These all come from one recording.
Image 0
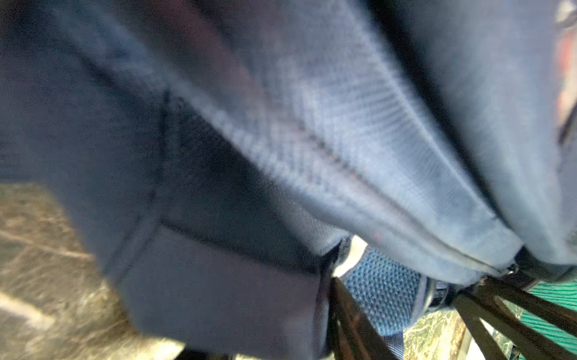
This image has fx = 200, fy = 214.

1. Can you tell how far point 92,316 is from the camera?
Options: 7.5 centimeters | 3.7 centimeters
7.5 centimeters
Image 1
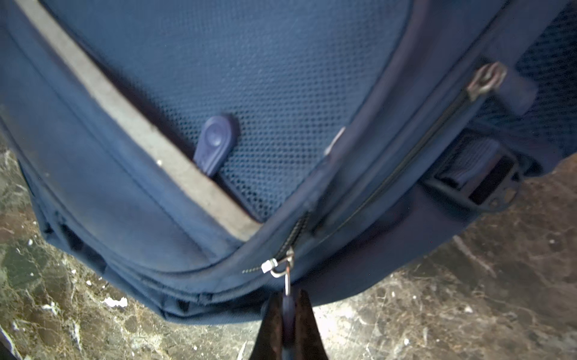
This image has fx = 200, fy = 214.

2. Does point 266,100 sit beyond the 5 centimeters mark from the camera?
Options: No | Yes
Yes
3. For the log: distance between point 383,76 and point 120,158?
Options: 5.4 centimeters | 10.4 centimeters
10.4 centimeters
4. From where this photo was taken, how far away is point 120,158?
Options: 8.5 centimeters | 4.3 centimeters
8.5 centimeters
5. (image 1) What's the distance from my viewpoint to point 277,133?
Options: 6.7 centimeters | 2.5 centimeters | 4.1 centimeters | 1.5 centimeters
6.7 centimeters
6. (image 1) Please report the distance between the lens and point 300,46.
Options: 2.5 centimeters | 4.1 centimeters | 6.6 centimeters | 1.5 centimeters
6.6 centimeters
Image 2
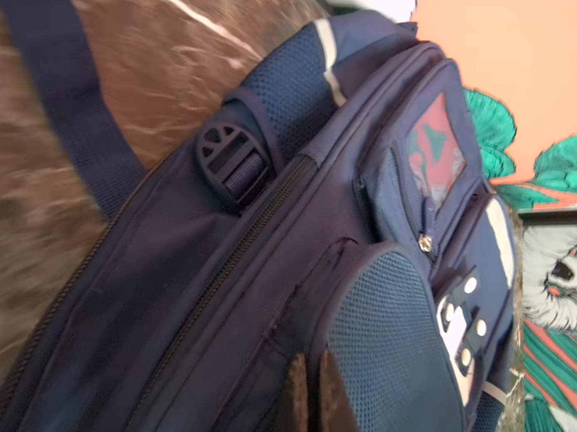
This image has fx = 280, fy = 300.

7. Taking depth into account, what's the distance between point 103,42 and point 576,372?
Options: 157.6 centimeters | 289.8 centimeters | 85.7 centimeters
85.7 centimeters
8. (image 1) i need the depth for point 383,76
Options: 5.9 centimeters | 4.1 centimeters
5.9 centimeters
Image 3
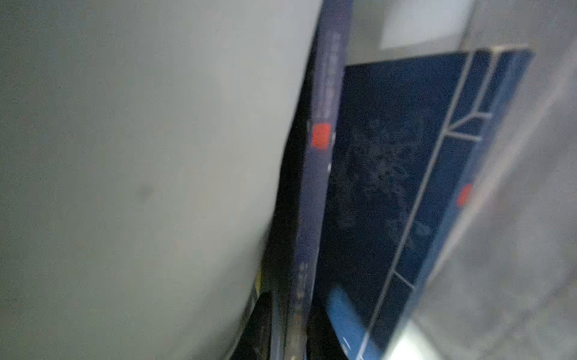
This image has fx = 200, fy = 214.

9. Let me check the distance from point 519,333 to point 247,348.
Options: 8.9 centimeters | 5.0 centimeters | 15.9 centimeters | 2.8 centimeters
8.9 centimeters
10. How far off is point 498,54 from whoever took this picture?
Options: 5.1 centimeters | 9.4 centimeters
5.1 centimeters
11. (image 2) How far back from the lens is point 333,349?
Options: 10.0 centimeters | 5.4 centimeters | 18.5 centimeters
10.0 centimeters
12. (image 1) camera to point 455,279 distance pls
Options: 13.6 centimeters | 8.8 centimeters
13.6 centimeters
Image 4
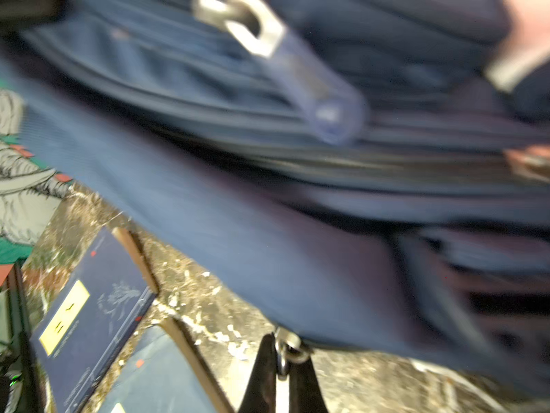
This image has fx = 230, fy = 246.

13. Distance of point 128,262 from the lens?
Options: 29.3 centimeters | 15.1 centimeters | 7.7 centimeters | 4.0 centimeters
29.3 centimeters
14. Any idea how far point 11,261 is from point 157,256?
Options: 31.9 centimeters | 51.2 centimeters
51.2 centimeters
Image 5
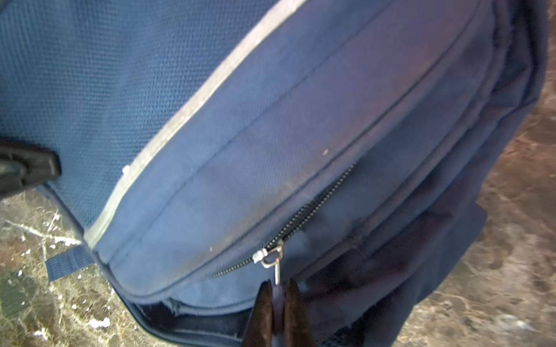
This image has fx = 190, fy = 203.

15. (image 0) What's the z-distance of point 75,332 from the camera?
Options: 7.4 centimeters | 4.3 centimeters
7.4 centimeters
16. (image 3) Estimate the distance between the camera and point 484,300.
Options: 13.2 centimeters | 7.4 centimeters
7.4 centimeters
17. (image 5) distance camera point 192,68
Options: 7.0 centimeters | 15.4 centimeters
7.0 centimeters
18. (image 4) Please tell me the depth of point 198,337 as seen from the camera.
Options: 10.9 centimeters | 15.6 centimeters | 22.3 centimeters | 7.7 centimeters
22.3 centimeters
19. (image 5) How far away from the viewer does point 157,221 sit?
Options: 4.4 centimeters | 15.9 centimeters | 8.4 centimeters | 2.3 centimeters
8.4 centimeters
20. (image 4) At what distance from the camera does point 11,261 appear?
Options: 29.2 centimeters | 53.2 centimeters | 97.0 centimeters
53.2 centimeters
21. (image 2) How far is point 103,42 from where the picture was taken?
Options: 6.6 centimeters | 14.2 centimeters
14.2 centimeters
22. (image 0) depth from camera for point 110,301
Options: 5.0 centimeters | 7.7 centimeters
7.7 centimeters
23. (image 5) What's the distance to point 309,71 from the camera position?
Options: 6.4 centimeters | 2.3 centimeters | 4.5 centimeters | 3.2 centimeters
6.4 centimeters
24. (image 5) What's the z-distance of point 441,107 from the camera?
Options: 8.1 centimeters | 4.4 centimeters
8.1 centimeters
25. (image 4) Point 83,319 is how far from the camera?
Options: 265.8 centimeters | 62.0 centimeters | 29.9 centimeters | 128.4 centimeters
29.9 centimeters
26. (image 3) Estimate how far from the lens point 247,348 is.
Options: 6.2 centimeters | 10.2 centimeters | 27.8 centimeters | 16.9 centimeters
6.2 centimeters
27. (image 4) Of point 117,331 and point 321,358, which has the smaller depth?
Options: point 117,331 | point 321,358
point 321,358
